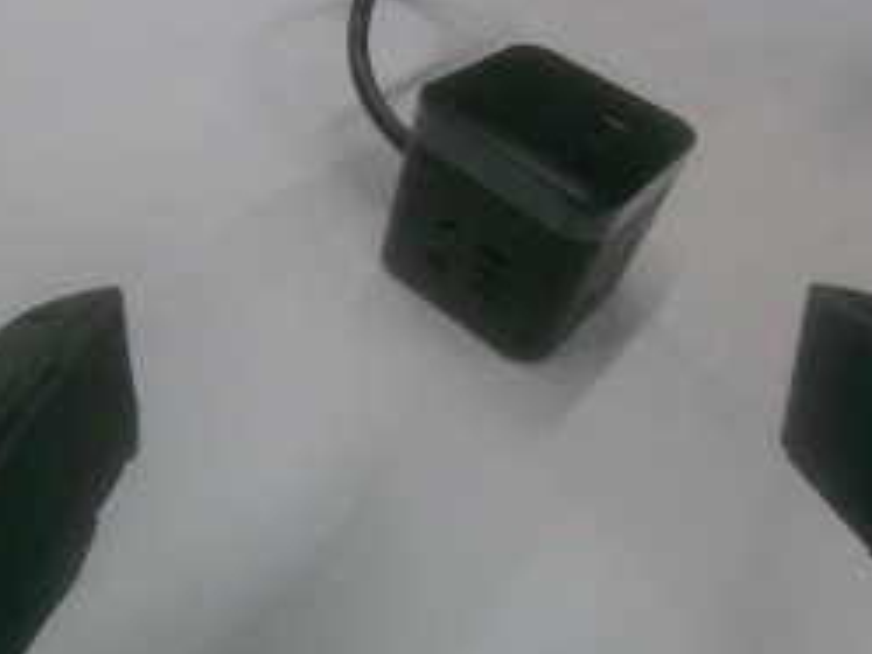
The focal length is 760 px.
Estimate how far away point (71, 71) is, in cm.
26.9
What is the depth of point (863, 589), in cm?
17.9
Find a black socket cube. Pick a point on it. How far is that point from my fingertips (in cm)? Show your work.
Where the fingertips would meet: pixel (450, 323), depth ≈ 11.4 cm
Black socket cube: pixel (548, 155), depth ≈ 17.9 cm
Ahead = object depth − fingertip depth = 17.9 − 11.4 = 6.5 cm
Right of the fingertips ≈ 2.9 cm
Down from the fingertips ≈ -3.5 cm
Distance = √(ahead² + right² + down²) = √(6.5² + 2.9² + (-3.5)²) = 7.9 cm
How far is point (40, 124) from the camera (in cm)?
24.5
